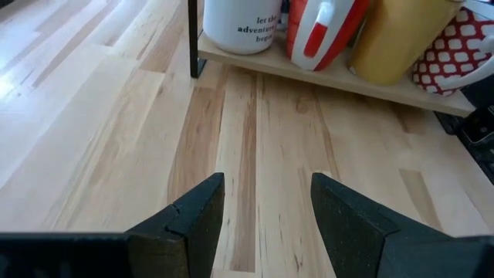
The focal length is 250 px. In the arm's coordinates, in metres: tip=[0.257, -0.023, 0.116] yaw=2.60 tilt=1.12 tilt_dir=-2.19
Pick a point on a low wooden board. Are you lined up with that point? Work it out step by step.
Low wooden board: at (270, 62)
Spot straight below the gripper: (235, 274)
Error right in the image ≈ 0.033 m
Error up in the image ≈ 0.252 m
Image right, in the arm's axes = (cos(yaw), sin(yaw)) = (cos(2.60), sin(2.60)) = (-0.857, 0.516)
Image up, in the arm's axes = (-sin(yaw), cos(yaw)) = (-0.516, -0.857)
Move = error right · image right + error up · image up = 0.033 · (-0.857, 0.516) + 0.252 · (-0.516, -0.857) = (-0.158, -0.199) m
Target = tip + move = (0.257, -0.023) + (-0.158, -0.199) = (0.099, -0.222) m
Distance to move = √((-0.158)² + (-0.199)²) = 0.254 m
Lined up (within 0.02 m)? 0.254 ≥ 0.02, so no
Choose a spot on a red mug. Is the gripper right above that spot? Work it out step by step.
Red mug: at (325, 20)
Spot straight below the gripper: (235, 274)
Error right in the image ≈ 0.070 m
Error up in the image ≈ 0.209 m
Image right, in the arm's axes = (cos(yaw), sin(yaw)) = (cos(2.60), sin(2.60)) = (-0.857, 0.516)
Image up, in the arm's axes = (-sin(yaw), cos(yaw)) = (-0.516, -0.857)
Move = error right · image right + error up · image up = 0.070 · (-0.857, 0.516) + 0.209 · (-0.516, -0.857) = (-0.168, -0.143) m
Target = tip + move = (0.257, -0.023) + (-0.168, -0.143) = (0.089, -0.166) m
Distance to move = √((-0.168)² + (-0.143)²) = 0.221 m
Lined up (within 0.02 m)? 0.221 ≥ 0.02, so no
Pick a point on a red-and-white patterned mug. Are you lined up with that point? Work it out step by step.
Red-and-white patterned mug: at (455, 64)
Spot straight below the gripper: (235, 274)
Error right in the image ≈ 0.265 m
Error up in the image ≈ 0.229 m
Image right, in the arm's axes = (cos(yaw), sin(yaw)) = (cos(2.60), sin(2.60)) = (-0.857, 0.516)
Image up, in the arm's axes = (-sin(yaw), cos(yaw)) = (-0.516, -0.857)
Move = error right · image right + error up · image up = 0.265 · (-0.857, 0.516) + 0.229 · (-0.516, -0.857) = (-0.345, -0.060) m
Target = tip + move = (0.257, -0.023) + (-0.345, -0.060) = (-0.088, -0.083) m
Distance to move = √((-0.345)² + (-0.060)²) = 0.350 m
Lined up (within 0.02 m)? 0.350 ≥ 0.02, so no
